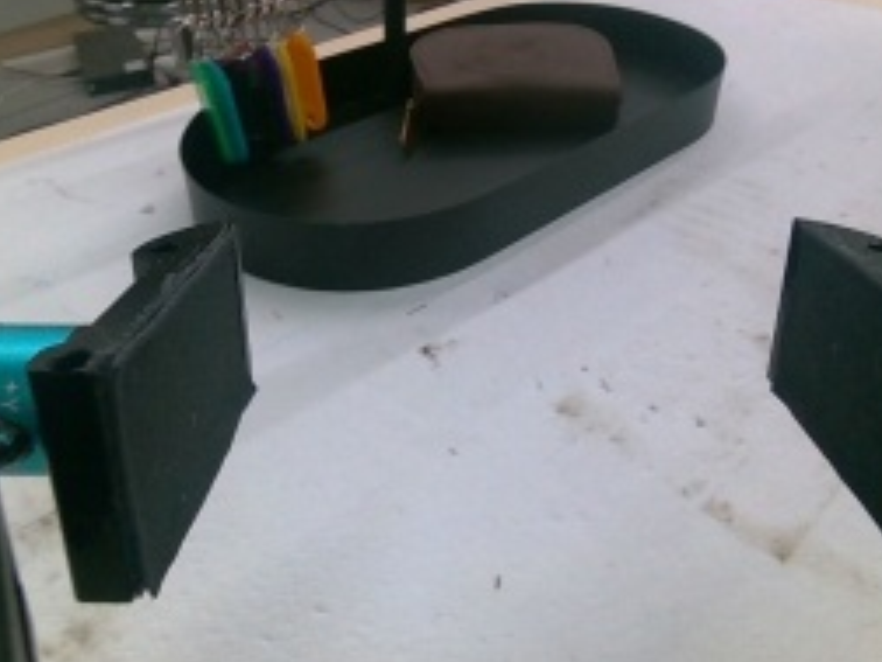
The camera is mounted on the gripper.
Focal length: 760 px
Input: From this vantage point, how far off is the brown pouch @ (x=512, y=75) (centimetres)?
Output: The camera is 37.8 centimetres from the brown pouch @ (x=512, y=75).
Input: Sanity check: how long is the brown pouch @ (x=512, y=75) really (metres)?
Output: I'd guess 0.102 metres.
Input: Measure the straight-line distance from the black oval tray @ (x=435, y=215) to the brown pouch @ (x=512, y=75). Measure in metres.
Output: approx 0.135 metres
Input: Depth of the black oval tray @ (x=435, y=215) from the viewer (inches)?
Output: Depth: 10.7 inches.
